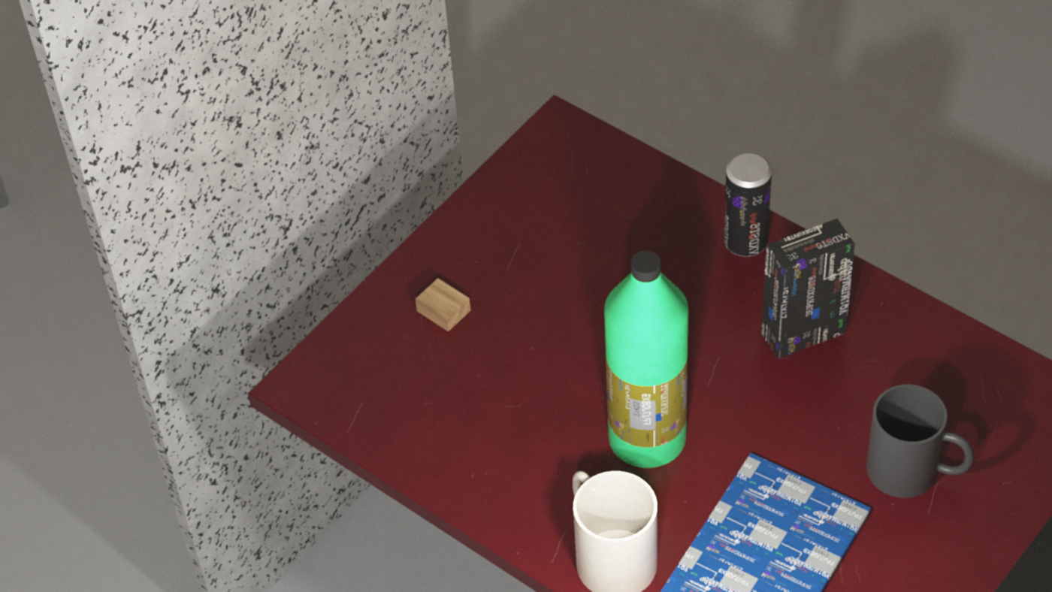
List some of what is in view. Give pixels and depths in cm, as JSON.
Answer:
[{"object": "bottle", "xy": [646, 365], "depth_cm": 239.5}, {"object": "block", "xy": [442, 304], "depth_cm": 267.5}]

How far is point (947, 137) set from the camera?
3.83 m

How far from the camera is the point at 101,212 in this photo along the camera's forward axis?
2559 mm

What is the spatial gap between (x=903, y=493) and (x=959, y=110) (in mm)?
1505

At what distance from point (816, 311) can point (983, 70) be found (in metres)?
1.47

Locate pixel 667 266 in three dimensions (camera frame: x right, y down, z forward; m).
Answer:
(0.170, -0.036, 2.725)

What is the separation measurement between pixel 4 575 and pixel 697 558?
1336 millimetres

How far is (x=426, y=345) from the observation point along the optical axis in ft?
8.75

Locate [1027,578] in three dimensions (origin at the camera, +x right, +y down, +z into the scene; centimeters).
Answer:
(50.5, 28.4, 228.7)

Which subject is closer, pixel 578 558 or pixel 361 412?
pixel 578 558

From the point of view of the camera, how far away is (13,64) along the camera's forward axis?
4.04m

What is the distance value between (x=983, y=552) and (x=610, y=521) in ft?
1.33

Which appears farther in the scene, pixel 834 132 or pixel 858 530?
pixel 834 132

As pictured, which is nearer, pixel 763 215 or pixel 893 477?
pixel 893 477

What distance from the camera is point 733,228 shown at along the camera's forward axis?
2693mm

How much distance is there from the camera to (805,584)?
2432 millimetres

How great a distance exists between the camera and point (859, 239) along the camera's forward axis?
3703mm

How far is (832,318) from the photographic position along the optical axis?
261.5cm
